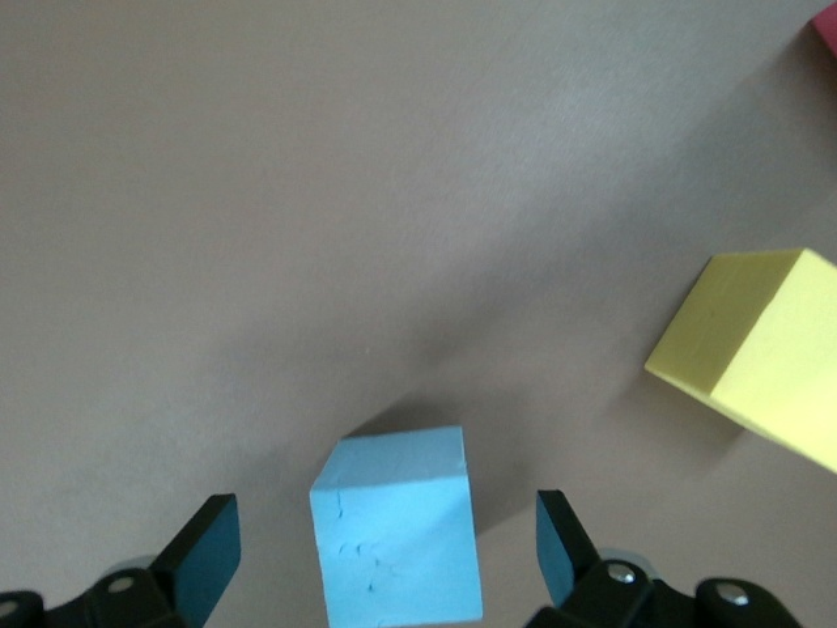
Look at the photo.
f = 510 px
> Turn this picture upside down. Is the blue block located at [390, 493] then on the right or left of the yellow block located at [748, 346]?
right
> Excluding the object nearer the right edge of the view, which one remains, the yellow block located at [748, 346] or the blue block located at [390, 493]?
the blue block
